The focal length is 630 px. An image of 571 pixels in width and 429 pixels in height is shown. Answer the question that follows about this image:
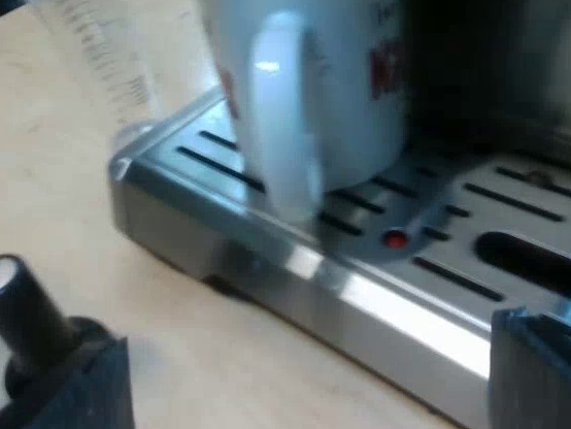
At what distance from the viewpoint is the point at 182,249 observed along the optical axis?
30.9cm

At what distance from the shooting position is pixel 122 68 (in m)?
0.384

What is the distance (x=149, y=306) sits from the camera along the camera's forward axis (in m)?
0.321

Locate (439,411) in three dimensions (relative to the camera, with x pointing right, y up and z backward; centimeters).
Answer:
(6.2, -8.0, -25.3)

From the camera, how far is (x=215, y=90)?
0.366 metres

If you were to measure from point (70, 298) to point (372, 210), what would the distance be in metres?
0.169

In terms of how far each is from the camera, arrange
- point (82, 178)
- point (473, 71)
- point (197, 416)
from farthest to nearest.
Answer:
point (82, 178) > point (473, 71) > point (197, 416)

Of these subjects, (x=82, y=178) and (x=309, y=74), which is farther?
(x=82, y=178)

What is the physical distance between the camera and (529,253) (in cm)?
24.1

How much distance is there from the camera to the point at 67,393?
0.288 ft

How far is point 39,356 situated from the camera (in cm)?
27.1

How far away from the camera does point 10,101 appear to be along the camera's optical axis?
50.6 centimetres

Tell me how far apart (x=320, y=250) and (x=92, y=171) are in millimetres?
218

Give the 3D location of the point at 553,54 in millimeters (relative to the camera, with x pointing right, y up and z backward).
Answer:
(112, 67, -263)

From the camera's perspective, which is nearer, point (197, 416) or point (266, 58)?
point (266, 58)

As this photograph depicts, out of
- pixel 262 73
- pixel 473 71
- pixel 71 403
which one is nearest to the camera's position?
pixel 71 403

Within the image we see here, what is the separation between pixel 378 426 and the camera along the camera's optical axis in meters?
0.253

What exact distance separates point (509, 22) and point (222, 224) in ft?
0.494

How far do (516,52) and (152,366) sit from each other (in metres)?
0.215

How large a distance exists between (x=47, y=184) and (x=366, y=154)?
0.237 metres

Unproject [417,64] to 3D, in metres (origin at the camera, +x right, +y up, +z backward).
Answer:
(0.065, 0.074, -0.311)

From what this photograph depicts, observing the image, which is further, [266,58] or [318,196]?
[318,196]

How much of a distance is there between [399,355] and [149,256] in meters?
0.167
